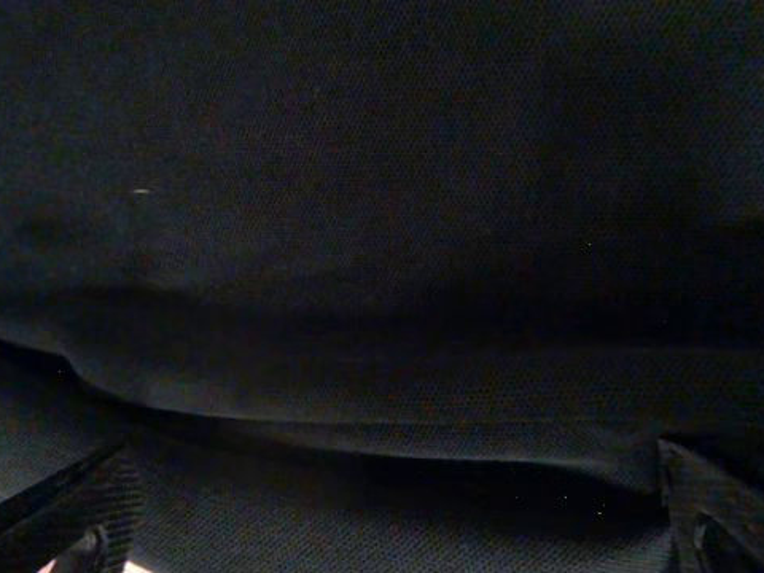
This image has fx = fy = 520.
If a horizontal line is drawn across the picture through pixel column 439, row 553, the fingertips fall above it.
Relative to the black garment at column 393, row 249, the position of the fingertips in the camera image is lower.
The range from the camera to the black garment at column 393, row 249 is 4.1 inches.
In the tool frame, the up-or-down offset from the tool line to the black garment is 1.4 inches up.
